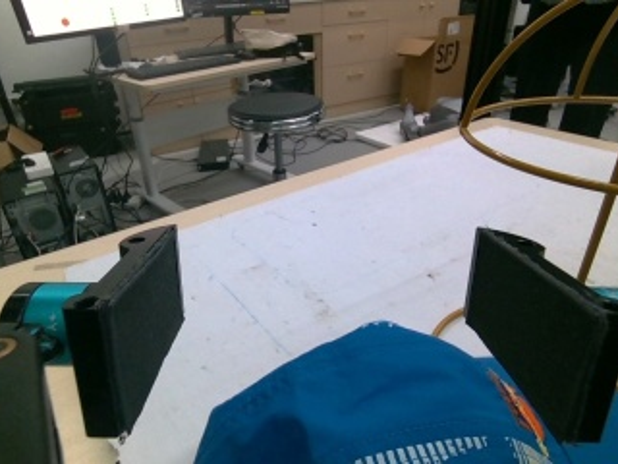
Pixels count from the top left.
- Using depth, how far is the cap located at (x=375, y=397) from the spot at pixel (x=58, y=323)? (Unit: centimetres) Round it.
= 13
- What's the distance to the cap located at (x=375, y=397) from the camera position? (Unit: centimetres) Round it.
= 17
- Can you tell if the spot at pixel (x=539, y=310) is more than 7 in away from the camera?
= no
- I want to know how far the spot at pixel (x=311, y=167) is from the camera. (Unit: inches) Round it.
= 93
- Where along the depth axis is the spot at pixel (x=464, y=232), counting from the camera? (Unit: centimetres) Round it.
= 49
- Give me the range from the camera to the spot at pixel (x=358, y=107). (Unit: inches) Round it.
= 132
